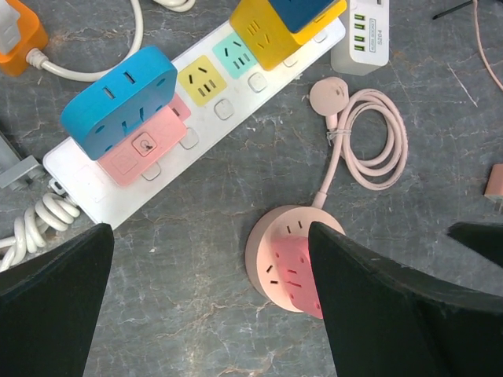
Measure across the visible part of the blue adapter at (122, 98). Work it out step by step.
Real size ≈ 6.1 cm
Opposite edges: (73, 138), (170, 61)
Size in the image = √((170 - 73)² + (138 - 61)²) = 124 px
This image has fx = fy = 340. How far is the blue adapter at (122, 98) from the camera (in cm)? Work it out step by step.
Distance from the camera = focal length × real size / size in the image = 340 × 6.1 / 124 = 16.7 cm
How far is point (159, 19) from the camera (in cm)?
31.4
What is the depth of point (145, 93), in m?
0.176
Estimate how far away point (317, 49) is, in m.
0.327
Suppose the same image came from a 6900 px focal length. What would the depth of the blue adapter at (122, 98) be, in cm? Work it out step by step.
Distance from the camera = focal length × real size / size in the image = 6900 × 6.1 / 124 = 339.4 cm
